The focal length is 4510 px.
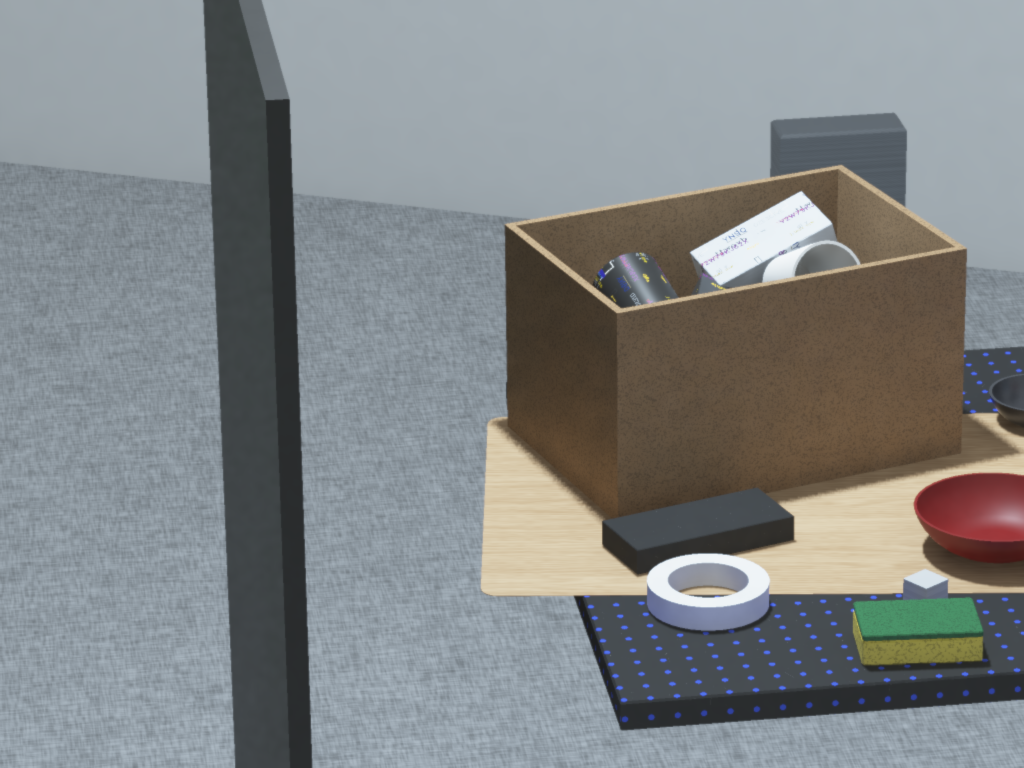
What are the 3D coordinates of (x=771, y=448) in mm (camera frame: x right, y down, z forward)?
(254, 63, 4404)

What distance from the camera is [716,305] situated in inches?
169.99

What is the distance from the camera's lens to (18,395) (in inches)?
273.84

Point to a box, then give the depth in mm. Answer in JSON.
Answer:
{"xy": [698, 529], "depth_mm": 4285}

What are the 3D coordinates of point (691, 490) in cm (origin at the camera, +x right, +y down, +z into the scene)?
(17.5, 10.4, 438.3)

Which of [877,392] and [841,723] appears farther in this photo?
[841,723]

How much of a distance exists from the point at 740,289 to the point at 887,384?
207 millimetres

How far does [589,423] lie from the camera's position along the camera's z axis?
14.377ft

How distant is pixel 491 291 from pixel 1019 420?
284.8 cm

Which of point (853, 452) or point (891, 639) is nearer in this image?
point (891, 639)

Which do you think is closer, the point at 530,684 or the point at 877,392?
the point at 877,392

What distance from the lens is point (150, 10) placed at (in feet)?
25.263

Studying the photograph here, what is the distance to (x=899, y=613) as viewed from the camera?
410.4cm

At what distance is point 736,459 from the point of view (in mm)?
4392

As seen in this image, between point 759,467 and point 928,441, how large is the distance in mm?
189

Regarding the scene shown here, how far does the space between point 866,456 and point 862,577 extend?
0.240m

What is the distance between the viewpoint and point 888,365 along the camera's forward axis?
4.427 metres

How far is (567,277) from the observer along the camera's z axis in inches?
172.01
